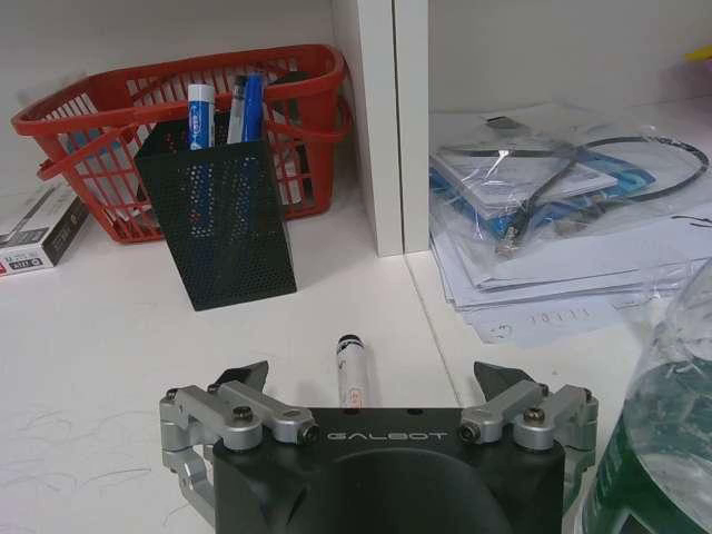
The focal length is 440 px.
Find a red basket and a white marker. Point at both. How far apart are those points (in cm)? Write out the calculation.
Red basket: pixel (90, 124), depth ≈ 29.3 cm
White marker: pixel (353, 373), depth ≈ 22.0 cm
Offset in the image plane ≈ 23.3 cm
Depth offset = 29.3 - 22.0 = 7.3 cm
Distance = √(offset in the image plane² + depth offset²) = √(23.3² + 7.3²) = 24.4 cm
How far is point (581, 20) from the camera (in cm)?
45.9
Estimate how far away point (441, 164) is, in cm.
33.5
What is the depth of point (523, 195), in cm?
29.8
